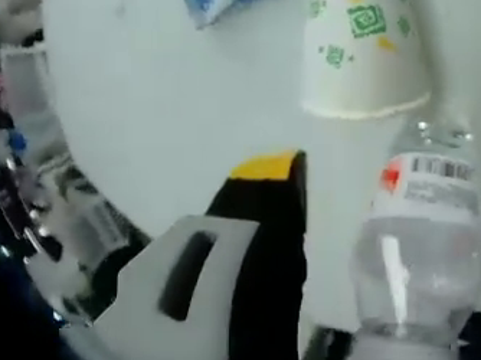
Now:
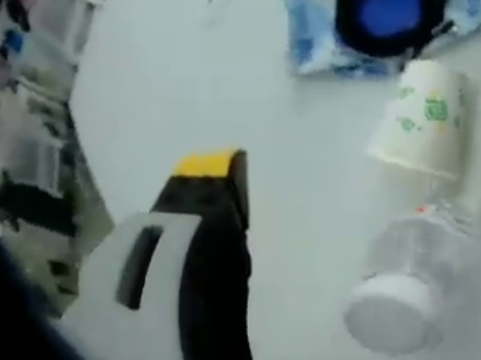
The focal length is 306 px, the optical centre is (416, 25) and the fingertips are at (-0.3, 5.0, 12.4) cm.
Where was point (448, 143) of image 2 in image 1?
[399, 60]
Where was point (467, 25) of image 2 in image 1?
out of view
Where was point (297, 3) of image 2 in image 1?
out of view
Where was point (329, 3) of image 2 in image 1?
out of view
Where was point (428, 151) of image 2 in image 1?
[375, 85]
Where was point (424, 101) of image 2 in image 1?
[345, 13]
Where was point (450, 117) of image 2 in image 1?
[389, 23]
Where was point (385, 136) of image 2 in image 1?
[314, 79]
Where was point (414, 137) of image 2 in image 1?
[348, 73]
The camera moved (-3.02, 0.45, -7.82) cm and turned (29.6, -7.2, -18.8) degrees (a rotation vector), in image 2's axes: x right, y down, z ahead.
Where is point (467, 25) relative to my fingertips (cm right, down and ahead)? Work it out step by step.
Same point in image 1: out of view, so can't triangulate
Depth by eye ≈ 27.7 cm
Right of the camera = (x − centre x) × depth ÷ focal length = (467 − 416) × 27.7 ÷ 306 = 4.6 cm
Down from the camera = (y − centre y) × depth ÷ focal length = (25 − 25) × 27.7 ÷ 306 = 0.0 cm
Offset = (right, down, depth) − fingertips = (4.6, 0.0, 27.7) − (-0.3, 5.0, 12.4) = (4.9, -5.0, 15.3) cm
Between the fingers? no
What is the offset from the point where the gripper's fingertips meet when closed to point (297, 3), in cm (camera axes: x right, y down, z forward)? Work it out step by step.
Same point in image 1: out of view, so can't triangulate
Depth by eye ≈ 30.9 cm
Right of the camera ≈ -12.7 cm
Down from the camera ≈ -2.4 cm
Offset = (right, down, depth) − fingertips = (-12.7, -2.4, 30.9) − (-0.3, 5.0, 12.4) = (-12.4, -7.4, 18.5) cm
Between the fingers? no
